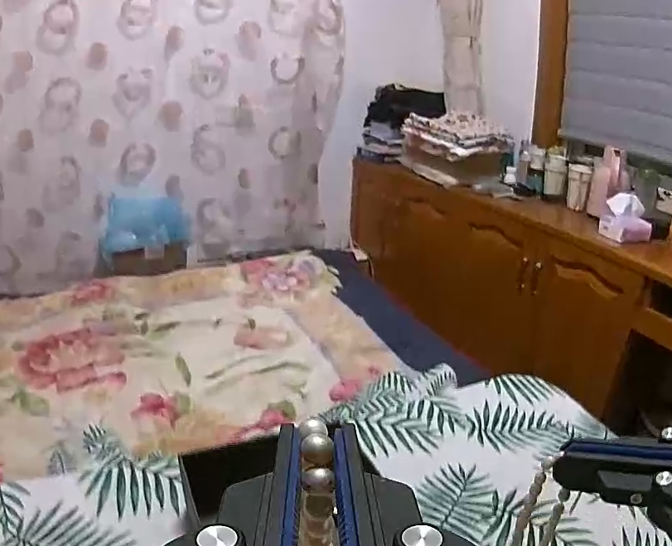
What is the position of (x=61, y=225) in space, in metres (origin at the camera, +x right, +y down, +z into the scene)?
(-1.125, -0.212, 1.883)

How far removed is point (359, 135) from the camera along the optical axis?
237.9 centimetres

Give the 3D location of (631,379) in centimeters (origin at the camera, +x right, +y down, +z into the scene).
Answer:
(86.7, 29.2, 128.7)

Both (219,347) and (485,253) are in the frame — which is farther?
(485,253)

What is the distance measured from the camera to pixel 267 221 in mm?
2271

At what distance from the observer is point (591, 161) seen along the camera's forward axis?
1.710m

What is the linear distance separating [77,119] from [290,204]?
1.010m

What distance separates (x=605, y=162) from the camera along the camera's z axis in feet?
4.804

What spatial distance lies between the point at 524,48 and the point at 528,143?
420mm

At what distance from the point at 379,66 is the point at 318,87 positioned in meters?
0.344

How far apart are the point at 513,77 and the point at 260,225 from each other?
1.295 m

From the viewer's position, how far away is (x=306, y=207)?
91.65 inches

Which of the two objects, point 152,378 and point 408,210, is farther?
point 408,210

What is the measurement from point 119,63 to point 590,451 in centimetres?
208.9

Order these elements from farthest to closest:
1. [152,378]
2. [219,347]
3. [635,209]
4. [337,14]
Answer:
[337,14] > [635,209] > [219,347] > [152,378]

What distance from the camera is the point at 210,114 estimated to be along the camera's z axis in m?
2.032

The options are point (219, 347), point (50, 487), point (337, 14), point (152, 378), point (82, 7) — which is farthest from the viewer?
point (337, 14)

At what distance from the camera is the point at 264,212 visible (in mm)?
2249

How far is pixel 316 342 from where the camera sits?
1.191m

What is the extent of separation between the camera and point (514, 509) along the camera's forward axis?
0.371 metres

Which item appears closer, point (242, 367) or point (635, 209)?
point (242, 367)

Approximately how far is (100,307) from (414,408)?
105.1 cm

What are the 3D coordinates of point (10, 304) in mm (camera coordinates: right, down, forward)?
(-917, 73, 1227)
